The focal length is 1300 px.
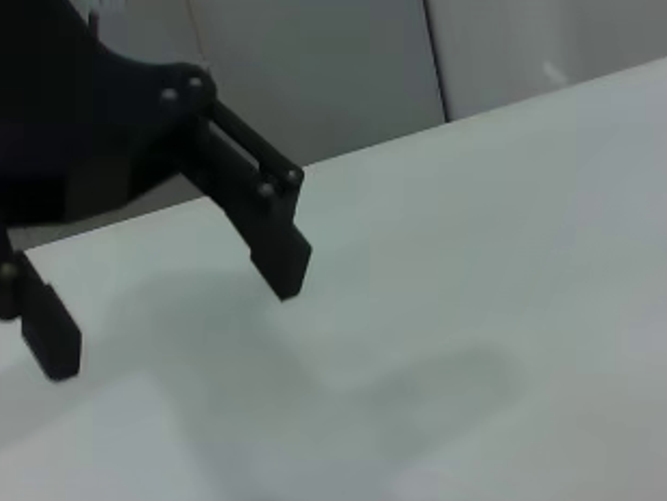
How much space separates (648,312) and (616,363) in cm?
4.3

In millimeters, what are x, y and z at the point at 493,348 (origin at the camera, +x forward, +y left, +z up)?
(599, -73, -45)

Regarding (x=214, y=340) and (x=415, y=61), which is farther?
(x=415, y=61)

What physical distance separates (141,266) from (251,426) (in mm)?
193

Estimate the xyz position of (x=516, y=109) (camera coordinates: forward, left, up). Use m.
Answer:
(0.840, -0.117, 0.090)

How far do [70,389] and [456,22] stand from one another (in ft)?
3.029

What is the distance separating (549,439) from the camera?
53.0cm

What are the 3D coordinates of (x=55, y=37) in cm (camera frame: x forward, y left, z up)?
(38.0, 8.0, 6.1)

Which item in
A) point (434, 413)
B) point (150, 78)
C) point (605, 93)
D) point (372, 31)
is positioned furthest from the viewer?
point (372, 31)

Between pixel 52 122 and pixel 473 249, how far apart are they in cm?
35.8

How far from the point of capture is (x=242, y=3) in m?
1.533

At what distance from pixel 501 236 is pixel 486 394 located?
0.147 m

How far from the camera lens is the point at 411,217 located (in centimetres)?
73.4

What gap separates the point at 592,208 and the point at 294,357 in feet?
0.624

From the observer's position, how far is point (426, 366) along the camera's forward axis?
596 millimetres

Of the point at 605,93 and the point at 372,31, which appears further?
the point at 372,31

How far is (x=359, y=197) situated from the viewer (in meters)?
0.770

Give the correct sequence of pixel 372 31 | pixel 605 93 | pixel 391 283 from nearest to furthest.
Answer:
pixel 391 283, pixel 605 93, pixel 372 31

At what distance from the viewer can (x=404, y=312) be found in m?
0.641

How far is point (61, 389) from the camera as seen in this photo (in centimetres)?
63.5

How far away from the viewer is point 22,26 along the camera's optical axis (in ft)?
1.251

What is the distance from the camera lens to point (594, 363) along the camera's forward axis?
573mm
